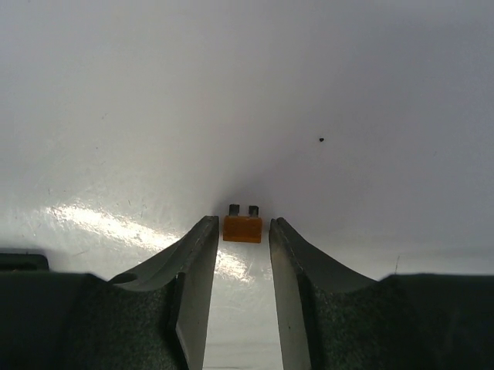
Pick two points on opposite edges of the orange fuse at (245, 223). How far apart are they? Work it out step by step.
Physical size ≈ 1.8 cm
Opposite edges: (224, 222), (261, 225)
Apparent size = √((261 − 224)² + (225 − 222)²) = 37 px
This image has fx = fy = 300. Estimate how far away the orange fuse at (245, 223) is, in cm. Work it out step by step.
Distance = focal length × physical size / apparent size = 300 × 1.8 / 37 = 14.6 cm
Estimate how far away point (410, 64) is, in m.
0.13
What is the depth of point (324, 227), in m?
0.15
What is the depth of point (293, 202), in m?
0.15
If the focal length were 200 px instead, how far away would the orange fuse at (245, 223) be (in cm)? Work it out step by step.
Distance = focal length × physical size / apparent size = 200 × 1.8 / 37 = 9.7 cm
